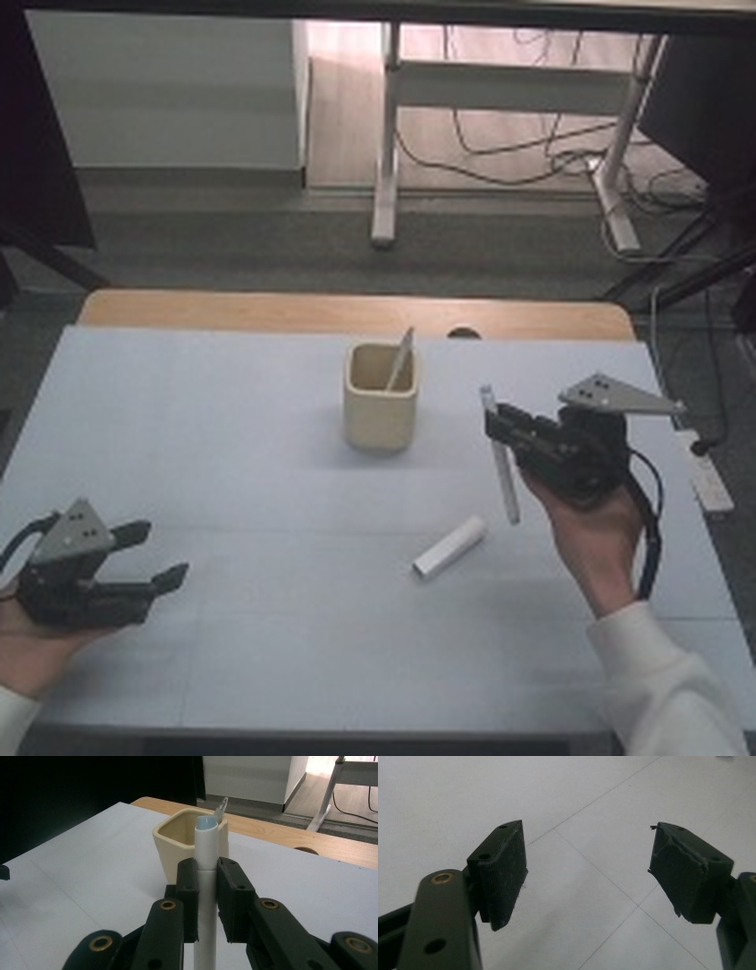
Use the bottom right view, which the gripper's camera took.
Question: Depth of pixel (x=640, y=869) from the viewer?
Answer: 6.7 inches

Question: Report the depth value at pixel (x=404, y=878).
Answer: 6.4 inches

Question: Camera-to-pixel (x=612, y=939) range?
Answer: 5.7 inches

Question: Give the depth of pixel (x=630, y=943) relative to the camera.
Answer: 5.6 inches

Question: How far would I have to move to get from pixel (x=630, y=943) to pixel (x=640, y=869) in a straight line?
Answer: 2.3 inches

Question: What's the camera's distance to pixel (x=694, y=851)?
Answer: 3.1 inches

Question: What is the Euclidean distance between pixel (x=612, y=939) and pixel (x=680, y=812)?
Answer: 5.4 inches

